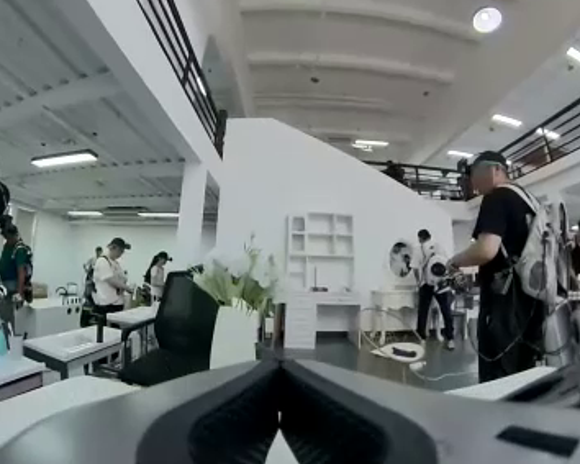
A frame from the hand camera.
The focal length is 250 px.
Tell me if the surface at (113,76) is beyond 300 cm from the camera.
No
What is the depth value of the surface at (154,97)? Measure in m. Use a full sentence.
From the viewpoint of this photo, the surface at (154,97) is 1.807 m away.
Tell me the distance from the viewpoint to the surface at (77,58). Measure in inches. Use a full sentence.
Looking through the camera, the surface at (77,58) is about 56.9 in away.
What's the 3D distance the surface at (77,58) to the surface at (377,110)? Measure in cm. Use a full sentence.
In the real scene, the surface at (77,58) and the surface at (377,110) are separated by 848.1 cm, point to point.
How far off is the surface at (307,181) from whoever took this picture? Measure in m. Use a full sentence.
The depth of the surface at (307,181) is 4.141 m.
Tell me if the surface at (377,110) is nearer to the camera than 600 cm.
No
